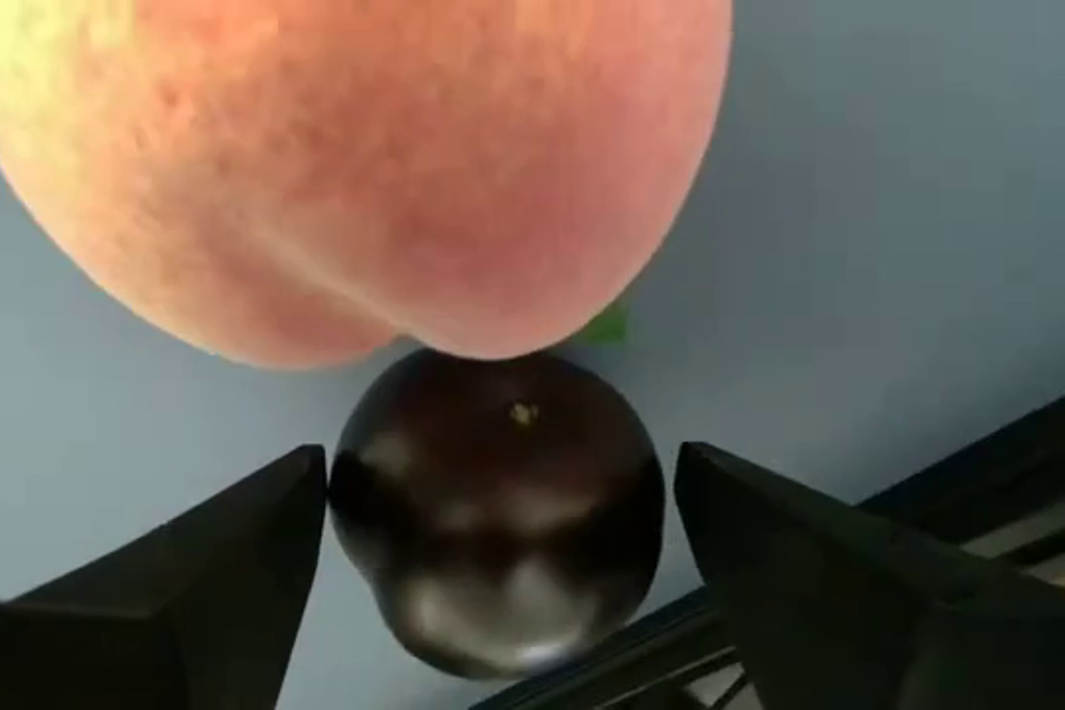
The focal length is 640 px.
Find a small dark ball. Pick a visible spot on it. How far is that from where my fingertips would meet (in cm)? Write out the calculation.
Where the fingertips would meet: pixel (500, 466), depth ~ 10.9 cm
Small dark ball: pixel (496, 501), depth ~ 9.1 cm
Forward = object depth - fingertip depth = 9.1 - 10.9 = -1.8 cm
Right of the fingertips ~ -0.2 cm
Down from the fingertips ~ 0.2 cm
Straight-line distance = sqrt(forward**2 + right**2 + down**2) = sqrt((-1.8)**2 + (-0.2)**2 + 0.2**2) = 1.8 cm
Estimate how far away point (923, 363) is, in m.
0.123
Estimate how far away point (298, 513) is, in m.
0.089
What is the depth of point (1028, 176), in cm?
10.3
